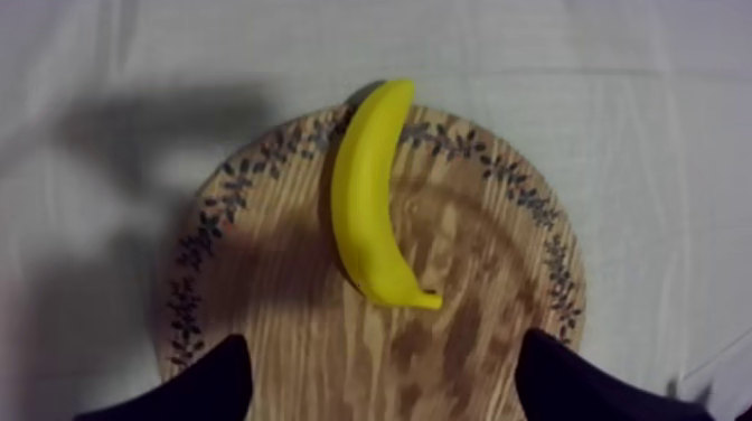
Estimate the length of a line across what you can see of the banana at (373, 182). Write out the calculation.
Actual size: about 15.9 cm
Opposite edges: (361, 88), (390, 304)
Size in pixels = sqrt((390 - 361)^2 + (304 - 88)^2) = 218 px
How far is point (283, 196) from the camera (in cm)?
29.7
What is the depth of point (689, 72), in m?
0.384
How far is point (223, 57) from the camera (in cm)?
29.2
